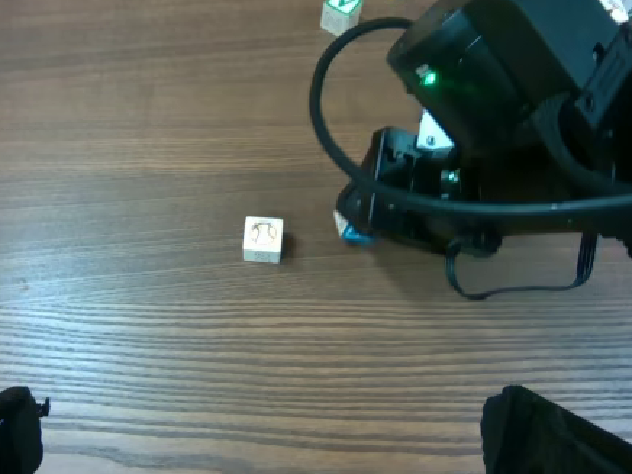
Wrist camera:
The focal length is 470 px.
### Looking at this photo, what's the depth of the spot at [363, 92]? Answer in a sentence.
The spot at [363, 92] sits 47.1 cm from the camera.

### I'd like the distance from the camera to the spot at [609, 196]. Answer in a sentence.
Seen from the camera, the spot at [609, 196] lies at a depth of 17.4 cm.

### From where this photo was taken, how far away is the spot at [548, 161]? Answer in a sentence.
Along the camera's viewing axis, the spot at [548, 161] is 20.5 cm out.

### Do you think the spot at [345, 199] or the spot at [47, 106] is closer to the camera? Answer in a sentence.
The nearer to the camera, of the spot at [345, 199] and the spot at [47, 106], is the spot at [345, 199].

### distance from camera to the spot at [374, 15]? Answer in a sentence.
The spot at [374, 15] appears at a camera distance of 51.0 cm.

